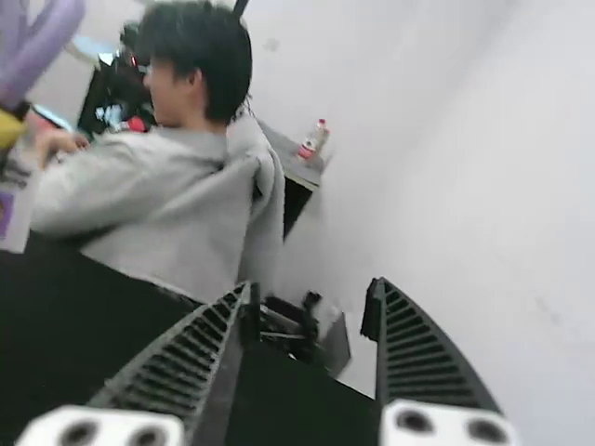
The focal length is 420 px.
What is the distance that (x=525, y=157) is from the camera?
90.6 centimetres

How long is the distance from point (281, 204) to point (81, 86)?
78.32 inches

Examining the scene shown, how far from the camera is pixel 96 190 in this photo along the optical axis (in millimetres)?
710

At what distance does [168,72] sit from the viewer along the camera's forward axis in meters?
0.776

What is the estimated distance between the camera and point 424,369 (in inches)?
3.60

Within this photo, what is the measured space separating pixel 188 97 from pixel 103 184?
8.92 inches

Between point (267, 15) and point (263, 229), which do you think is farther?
point (267, 15)

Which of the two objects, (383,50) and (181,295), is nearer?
(181,295)

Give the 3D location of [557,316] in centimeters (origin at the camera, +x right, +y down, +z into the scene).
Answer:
(41.1, 15.2, 65.7)

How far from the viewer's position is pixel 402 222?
127.5 cm

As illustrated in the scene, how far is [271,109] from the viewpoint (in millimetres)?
2173

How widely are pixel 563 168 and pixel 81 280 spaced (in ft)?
2.740

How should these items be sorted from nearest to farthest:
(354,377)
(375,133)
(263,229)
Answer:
1. (263,229)
2. (354,377)
3. (375,133)

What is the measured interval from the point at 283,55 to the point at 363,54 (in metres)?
0.391

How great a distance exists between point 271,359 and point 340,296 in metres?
0.880

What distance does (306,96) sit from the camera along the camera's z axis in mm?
2118

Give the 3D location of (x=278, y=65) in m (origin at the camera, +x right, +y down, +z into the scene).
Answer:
(-0.068, -0.764, 2.113)

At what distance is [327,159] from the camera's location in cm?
210.5

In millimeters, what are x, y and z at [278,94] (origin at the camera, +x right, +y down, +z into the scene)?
(-69, -630, 2147)

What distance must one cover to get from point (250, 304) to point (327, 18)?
2.127 m

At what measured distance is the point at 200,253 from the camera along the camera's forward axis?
74.7 centimetres

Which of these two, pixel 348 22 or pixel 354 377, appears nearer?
pixel 354 377

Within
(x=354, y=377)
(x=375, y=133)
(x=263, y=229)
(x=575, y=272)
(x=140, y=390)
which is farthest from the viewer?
(x=375, y=133)
